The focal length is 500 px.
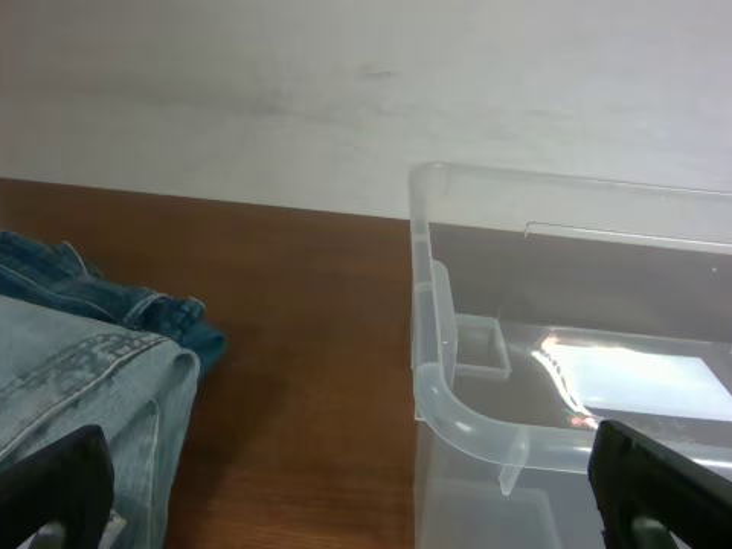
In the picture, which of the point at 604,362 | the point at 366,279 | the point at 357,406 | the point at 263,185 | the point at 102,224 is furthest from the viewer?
the point at 263,185

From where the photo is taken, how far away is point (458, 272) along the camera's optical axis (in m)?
0.449

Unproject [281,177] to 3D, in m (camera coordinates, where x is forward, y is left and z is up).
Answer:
(0.623, 0.107, 0.122)

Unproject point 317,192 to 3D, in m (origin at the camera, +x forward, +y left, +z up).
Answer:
(0.629, 0.061, 0.104)

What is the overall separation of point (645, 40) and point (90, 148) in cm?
65.8

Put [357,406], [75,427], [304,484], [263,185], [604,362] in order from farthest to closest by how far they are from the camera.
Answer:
[263,185]
[604,362]
[357,406]
[304,484]
[75,427]

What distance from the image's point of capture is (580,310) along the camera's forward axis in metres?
0.448

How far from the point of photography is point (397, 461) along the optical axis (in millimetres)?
306

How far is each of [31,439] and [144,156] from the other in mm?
493

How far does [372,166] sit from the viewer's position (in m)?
0.607

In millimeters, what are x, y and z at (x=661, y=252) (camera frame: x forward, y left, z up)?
(420, -249, 19)

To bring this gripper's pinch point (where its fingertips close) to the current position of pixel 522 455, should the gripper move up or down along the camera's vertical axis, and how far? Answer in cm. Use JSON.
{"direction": "down", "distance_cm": 2.1}

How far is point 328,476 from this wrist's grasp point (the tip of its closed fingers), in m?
0.216

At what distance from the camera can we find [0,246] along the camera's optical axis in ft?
1.281

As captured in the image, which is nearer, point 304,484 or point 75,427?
point 75,427

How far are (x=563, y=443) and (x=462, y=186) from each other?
1.013 feet

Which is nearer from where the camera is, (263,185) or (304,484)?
(304,484)

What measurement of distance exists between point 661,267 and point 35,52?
0.711 metres

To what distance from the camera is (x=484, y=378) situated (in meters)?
0.381

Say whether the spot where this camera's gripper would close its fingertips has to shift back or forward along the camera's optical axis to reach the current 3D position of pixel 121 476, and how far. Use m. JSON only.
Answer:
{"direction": "forward", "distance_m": 0.140}

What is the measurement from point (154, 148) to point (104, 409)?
0.468 meters

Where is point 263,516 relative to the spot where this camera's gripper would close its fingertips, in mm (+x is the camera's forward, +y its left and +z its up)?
(171, 53, -98)

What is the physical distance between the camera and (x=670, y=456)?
0.251ft

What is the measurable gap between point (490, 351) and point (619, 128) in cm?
32.9

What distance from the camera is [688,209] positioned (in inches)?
15.79

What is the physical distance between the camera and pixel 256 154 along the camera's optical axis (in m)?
0.611
